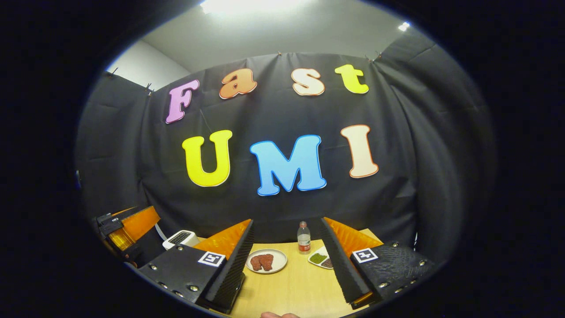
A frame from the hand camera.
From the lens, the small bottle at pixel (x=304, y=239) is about 54.4 cm away.
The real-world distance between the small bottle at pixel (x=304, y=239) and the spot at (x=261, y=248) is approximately 28.6 cm.
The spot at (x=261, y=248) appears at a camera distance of 65.1 cm.
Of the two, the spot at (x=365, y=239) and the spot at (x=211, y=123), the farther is the spot at (x=211, y=123).
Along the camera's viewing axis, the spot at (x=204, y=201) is 66.7 cm out.
